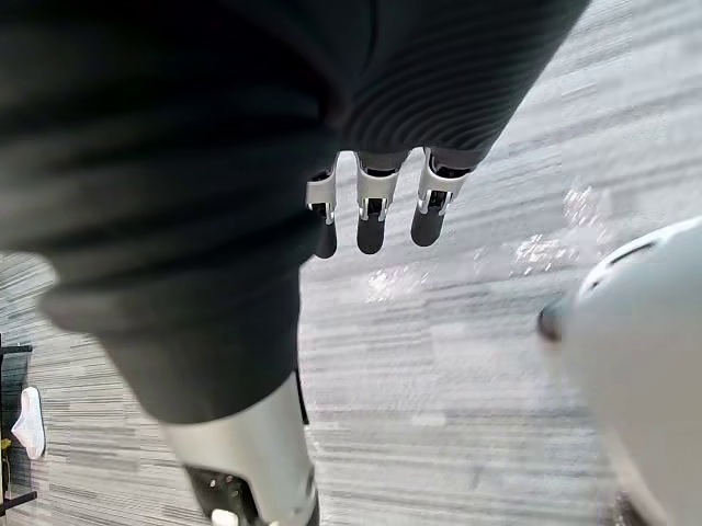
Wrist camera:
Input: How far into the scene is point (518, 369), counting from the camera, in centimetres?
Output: 50.8 cm from the camera.
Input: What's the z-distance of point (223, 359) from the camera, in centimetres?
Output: 6.3 cm, roughly.
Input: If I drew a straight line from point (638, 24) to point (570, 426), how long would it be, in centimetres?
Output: Approximately 58.0 cm.
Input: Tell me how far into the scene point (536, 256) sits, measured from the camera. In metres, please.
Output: Point (536, 256) sits about 0.503 m away.
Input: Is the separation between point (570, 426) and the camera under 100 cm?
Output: Yes
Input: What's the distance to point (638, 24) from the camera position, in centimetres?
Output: Depth: 45.5 cm.
